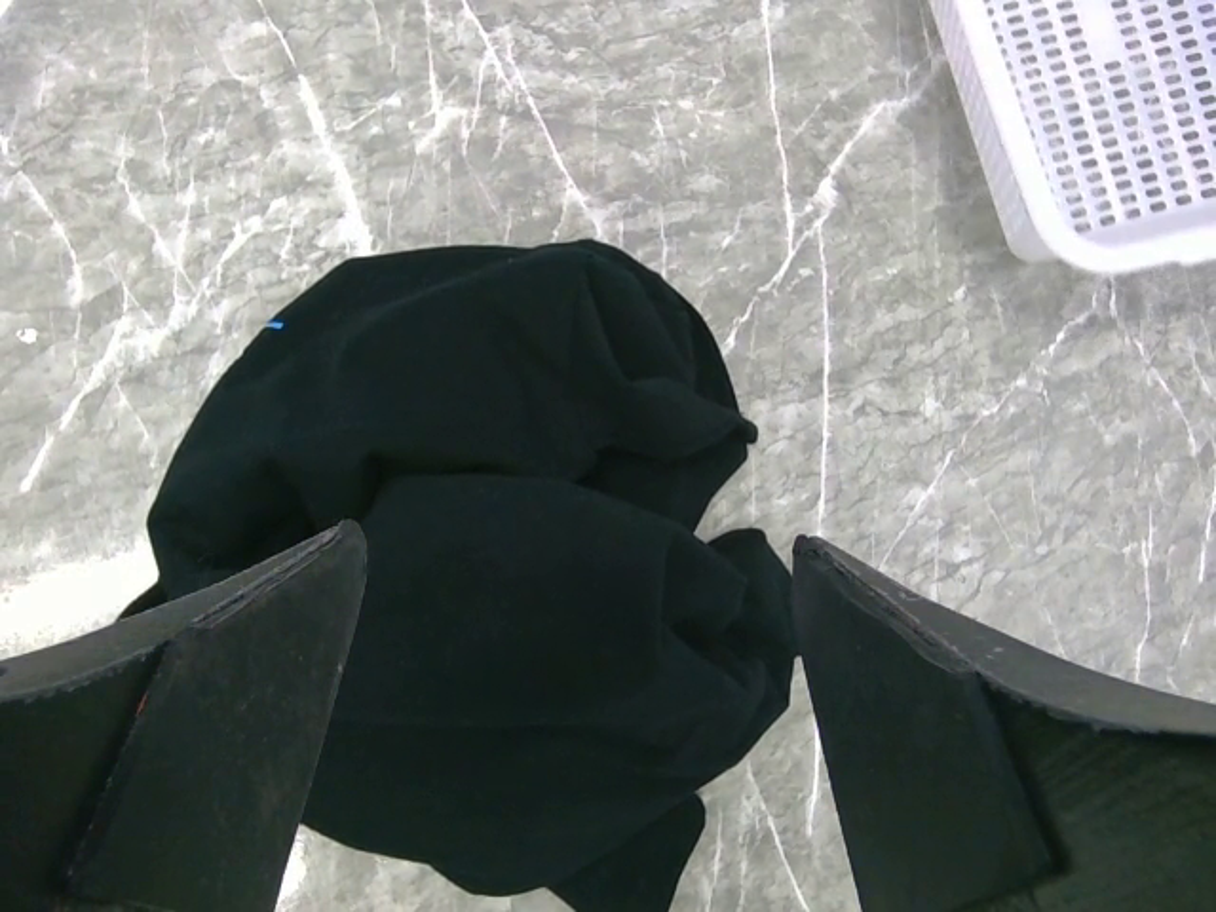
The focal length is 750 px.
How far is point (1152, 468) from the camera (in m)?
0.471
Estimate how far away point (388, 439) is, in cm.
24.9
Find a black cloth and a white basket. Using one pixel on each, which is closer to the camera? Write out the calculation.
Black cloth: pixel (521, 418), depth ≈ 28.0 cm
White basket: pixel (1087, 95), depth ≈ 45.3 cm
Compare the depths: 28.0 < 45.3
Closer: black cloth
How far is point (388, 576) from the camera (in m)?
0.230
